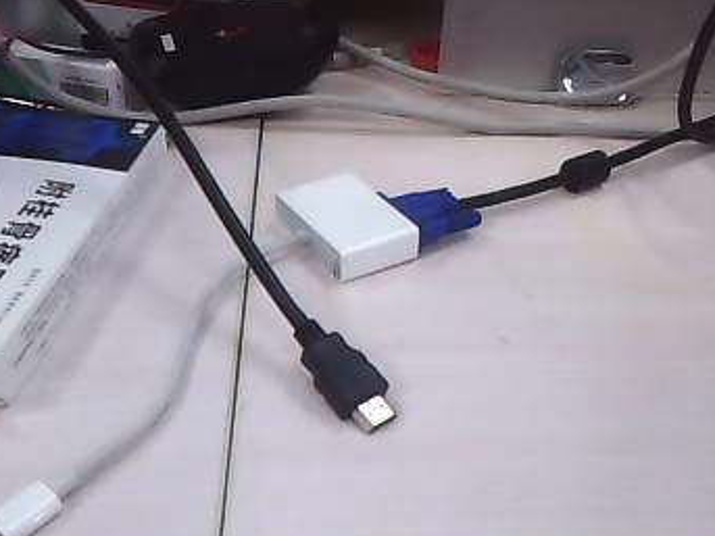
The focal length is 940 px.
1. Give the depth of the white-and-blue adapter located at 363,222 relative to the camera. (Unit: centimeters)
40.0 centimeters
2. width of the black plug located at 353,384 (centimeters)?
2.0 centimeters
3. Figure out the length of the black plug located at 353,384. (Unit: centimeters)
4.5 centimeters
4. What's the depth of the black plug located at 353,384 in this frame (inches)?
12.6 inches
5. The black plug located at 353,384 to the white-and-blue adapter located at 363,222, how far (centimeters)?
10.6 centimeters
